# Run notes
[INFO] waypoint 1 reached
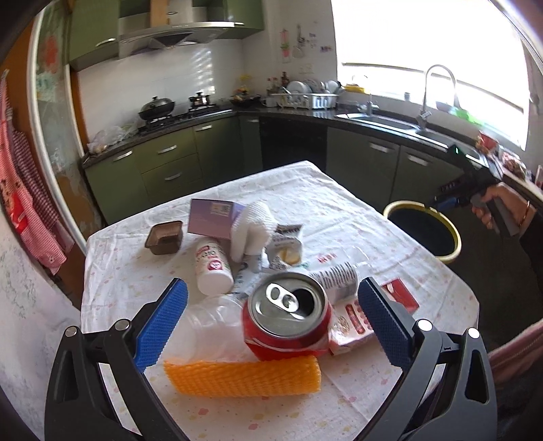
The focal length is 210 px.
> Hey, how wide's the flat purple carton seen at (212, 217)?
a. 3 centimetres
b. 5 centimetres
b
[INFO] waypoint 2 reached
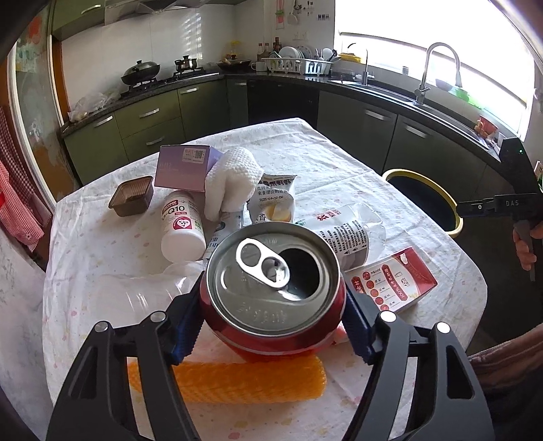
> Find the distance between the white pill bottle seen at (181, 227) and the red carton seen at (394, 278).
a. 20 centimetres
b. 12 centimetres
a
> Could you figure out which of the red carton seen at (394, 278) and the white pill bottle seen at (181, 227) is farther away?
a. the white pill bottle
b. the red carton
a
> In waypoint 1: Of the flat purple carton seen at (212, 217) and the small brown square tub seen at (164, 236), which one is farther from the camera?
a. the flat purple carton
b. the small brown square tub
b
